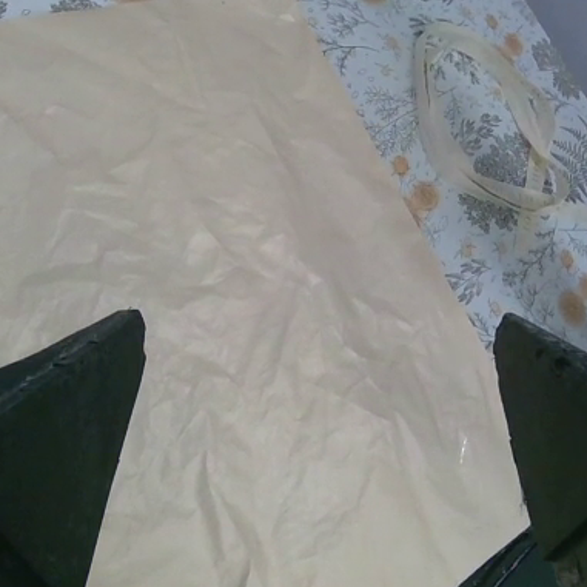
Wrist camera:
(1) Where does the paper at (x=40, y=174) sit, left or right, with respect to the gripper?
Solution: left
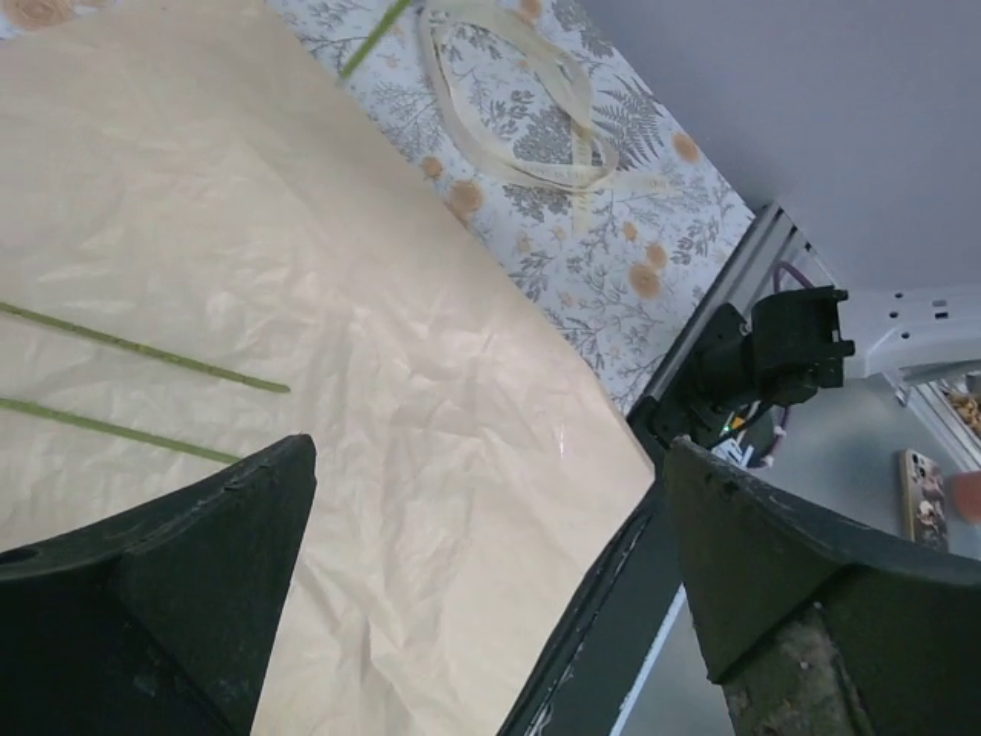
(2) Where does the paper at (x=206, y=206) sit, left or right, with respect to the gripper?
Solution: left
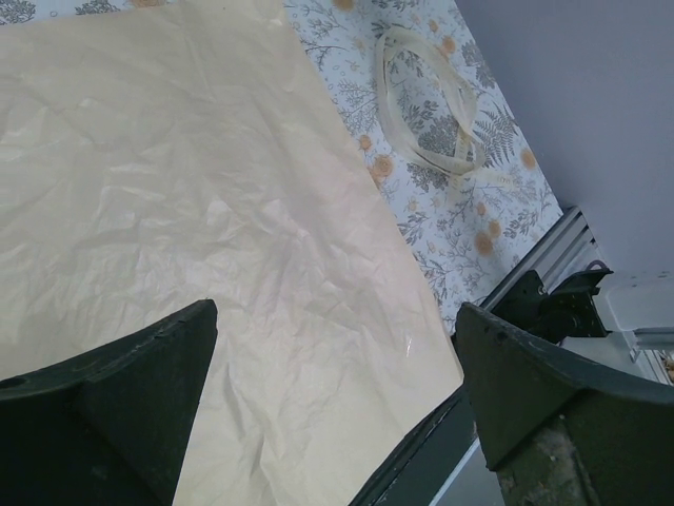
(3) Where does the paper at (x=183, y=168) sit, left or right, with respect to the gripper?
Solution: left
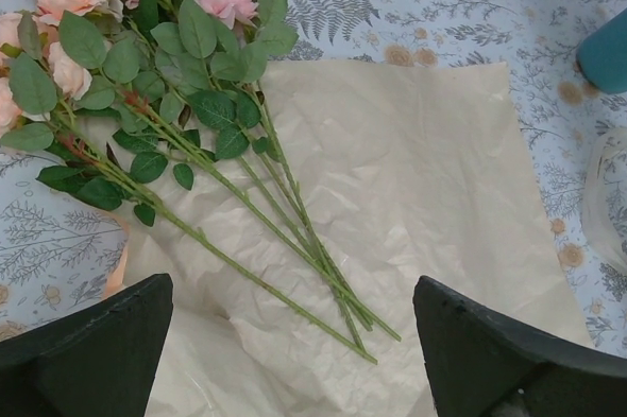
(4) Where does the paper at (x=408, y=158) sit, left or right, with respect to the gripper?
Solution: right
